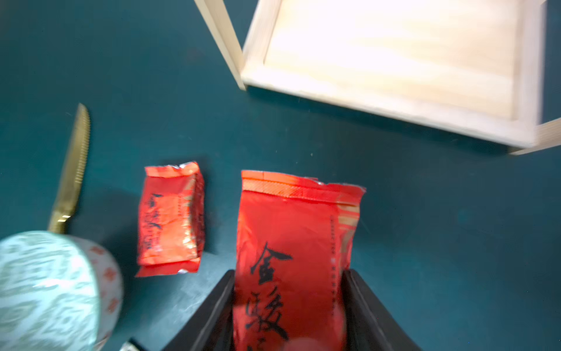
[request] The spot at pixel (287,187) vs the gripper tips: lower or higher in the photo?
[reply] higher
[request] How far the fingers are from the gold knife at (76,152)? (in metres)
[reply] roughly 0.287 m
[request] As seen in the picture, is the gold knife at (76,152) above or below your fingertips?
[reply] above
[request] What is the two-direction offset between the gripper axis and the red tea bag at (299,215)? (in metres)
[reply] right by 0.005 m; up by 0.034 m
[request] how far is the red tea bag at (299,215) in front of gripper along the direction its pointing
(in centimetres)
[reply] roughly 0.5 cm
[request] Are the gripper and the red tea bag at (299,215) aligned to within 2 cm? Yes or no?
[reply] no
